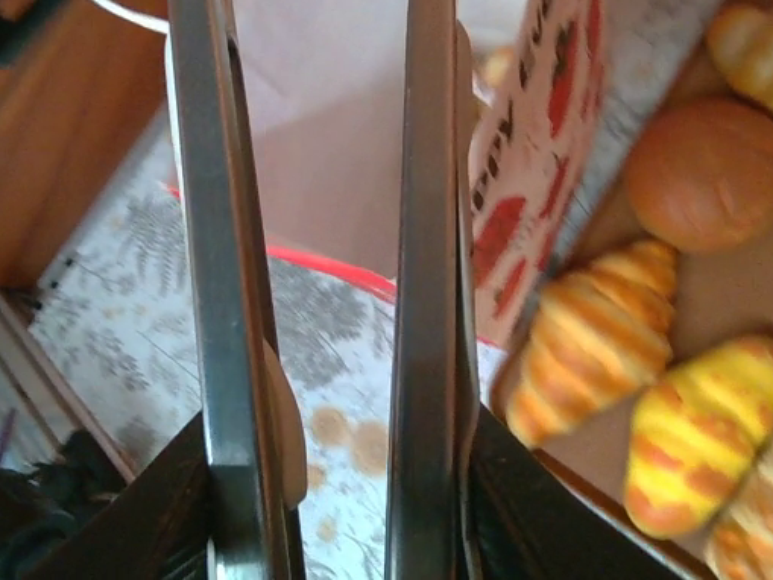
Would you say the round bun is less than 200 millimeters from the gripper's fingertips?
no
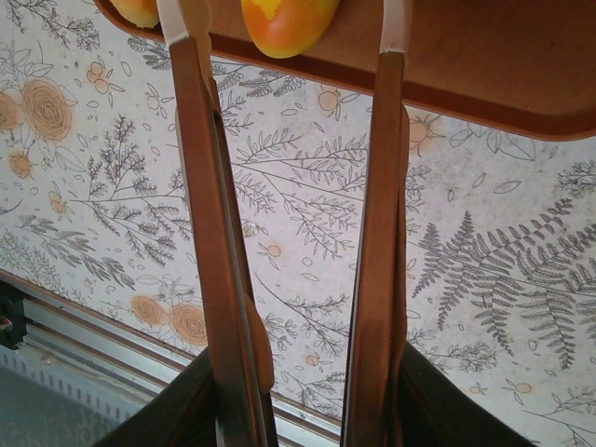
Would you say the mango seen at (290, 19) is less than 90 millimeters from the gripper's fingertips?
no
